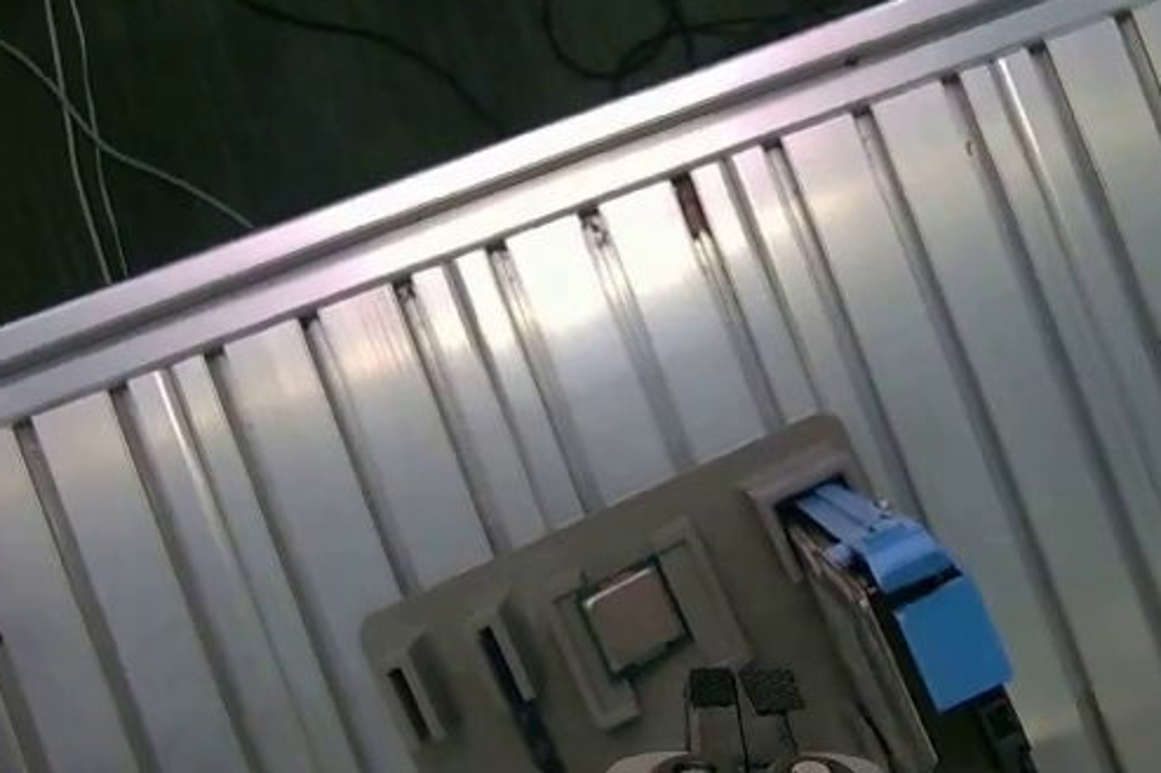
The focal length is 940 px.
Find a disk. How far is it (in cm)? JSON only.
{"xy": [898, 600], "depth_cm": 22.1}
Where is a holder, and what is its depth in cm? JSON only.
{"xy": [520, 626], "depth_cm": 36.0}
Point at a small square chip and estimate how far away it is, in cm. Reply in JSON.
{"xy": [623, 614], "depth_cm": 35.6}
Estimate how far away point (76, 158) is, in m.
1.197
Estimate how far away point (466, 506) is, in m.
0.373
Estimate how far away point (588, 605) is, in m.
0.353
